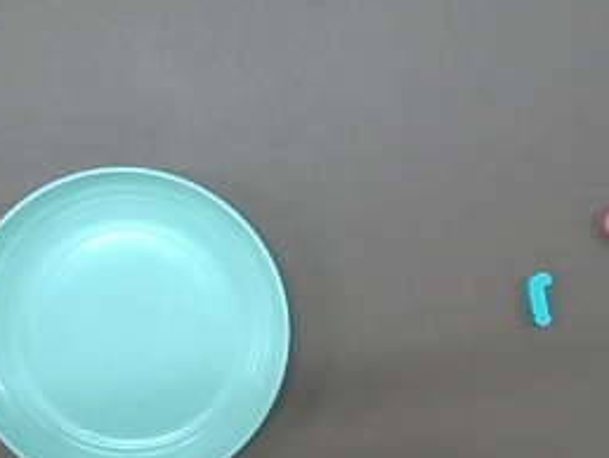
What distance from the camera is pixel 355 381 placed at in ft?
1.891

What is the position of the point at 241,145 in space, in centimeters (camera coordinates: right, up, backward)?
(-4.0, 5.2, -56.7)

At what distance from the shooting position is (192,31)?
1.845 ft

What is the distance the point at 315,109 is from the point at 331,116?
11 millimetres

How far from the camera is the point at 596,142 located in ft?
1.918

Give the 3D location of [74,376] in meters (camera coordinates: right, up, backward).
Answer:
(-0.142, -0.091, -0.554)

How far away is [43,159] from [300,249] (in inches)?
6.64

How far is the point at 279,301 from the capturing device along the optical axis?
54.4cm

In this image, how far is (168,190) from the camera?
0.543 metres

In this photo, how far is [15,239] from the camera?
0.539m

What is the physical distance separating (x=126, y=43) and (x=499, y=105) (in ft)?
0.767

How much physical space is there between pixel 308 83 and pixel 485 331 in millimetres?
190

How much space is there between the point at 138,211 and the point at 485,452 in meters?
0.265

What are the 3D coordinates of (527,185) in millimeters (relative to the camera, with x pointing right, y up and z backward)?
(138, 27, -582)

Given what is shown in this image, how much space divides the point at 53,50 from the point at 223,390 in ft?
0.766

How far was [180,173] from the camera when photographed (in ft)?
1.851

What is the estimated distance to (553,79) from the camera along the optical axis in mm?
582

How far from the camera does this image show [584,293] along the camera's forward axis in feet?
1.924
